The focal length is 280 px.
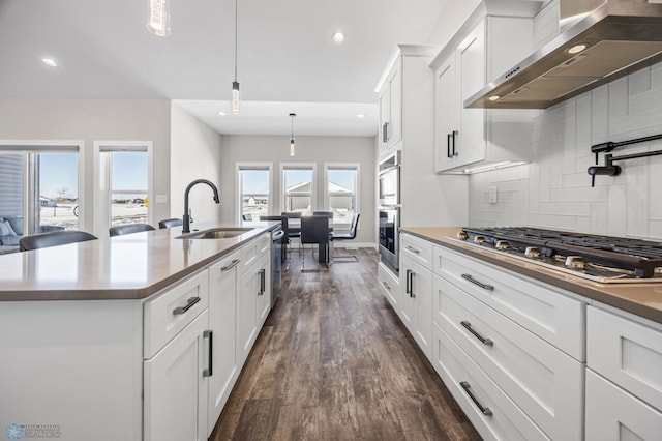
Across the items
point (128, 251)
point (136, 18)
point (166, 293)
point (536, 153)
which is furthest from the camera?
point (136, 18)

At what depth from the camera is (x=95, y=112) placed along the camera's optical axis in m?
4.39

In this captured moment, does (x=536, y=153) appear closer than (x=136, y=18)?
Yes

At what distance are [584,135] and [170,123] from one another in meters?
5.02

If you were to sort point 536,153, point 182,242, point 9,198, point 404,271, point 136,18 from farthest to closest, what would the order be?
point 9,198, point 136,18, point 404,271, point 536,153, point 182,242

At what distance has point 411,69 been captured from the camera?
2381mm

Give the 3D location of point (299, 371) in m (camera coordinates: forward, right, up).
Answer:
(1.77, -0.20, -0.96)

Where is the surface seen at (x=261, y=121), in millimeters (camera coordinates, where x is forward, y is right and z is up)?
(5621, -1408, 1992)

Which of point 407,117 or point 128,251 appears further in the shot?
point 407,117

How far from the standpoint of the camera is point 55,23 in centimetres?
322

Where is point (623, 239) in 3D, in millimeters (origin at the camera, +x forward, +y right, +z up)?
(1155, 1211, -79)

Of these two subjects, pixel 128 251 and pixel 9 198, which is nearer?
pixel 128 251

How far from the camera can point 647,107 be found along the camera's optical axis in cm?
114

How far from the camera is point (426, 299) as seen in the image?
178 centimetres

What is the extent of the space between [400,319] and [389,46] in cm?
310

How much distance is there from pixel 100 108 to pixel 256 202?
332 centimetres

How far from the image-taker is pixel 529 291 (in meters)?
0.88

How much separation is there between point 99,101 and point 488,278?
5.76 metres

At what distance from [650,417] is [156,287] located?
3.67 feet

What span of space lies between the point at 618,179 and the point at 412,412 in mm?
1463

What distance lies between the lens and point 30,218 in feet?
15.1

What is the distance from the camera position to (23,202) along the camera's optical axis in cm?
455

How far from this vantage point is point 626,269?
740mm
